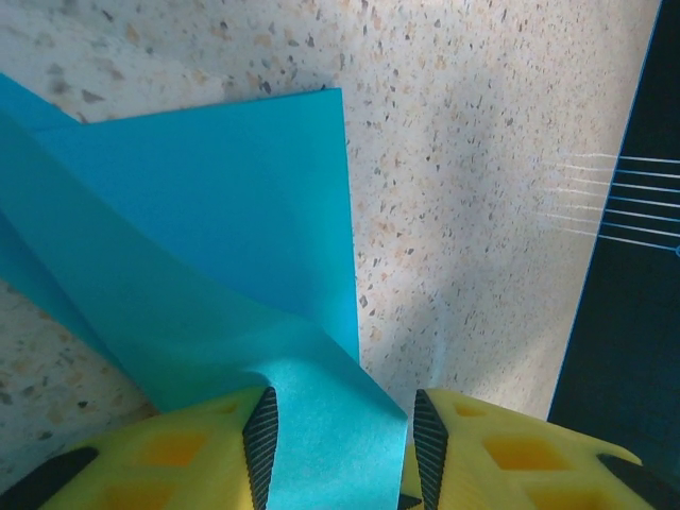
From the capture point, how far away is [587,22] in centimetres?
25.3

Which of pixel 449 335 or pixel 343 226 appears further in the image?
pixel 449 335

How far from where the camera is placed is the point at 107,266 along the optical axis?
0.064m

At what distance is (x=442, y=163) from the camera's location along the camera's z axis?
5.83 inches

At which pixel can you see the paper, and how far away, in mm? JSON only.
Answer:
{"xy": [213, 234], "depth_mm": 76}

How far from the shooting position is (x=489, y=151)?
0.589ft

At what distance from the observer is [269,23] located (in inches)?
3.13

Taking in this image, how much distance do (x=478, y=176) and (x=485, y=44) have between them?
51mm

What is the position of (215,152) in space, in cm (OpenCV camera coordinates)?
(-2.2, -1.8, 7.4)

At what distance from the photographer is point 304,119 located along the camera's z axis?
0.289 feet

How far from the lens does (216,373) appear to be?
0.082 metres

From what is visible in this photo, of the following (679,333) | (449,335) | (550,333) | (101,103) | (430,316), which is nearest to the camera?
(101,103)

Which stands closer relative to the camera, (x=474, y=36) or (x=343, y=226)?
(x=343, y=226)

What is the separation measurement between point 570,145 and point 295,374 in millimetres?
284

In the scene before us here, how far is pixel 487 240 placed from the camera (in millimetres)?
204

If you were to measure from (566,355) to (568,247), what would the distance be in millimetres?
282

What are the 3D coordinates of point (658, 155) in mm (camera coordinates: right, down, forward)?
(405, -126, 521)

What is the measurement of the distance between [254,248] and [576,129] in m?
0.296
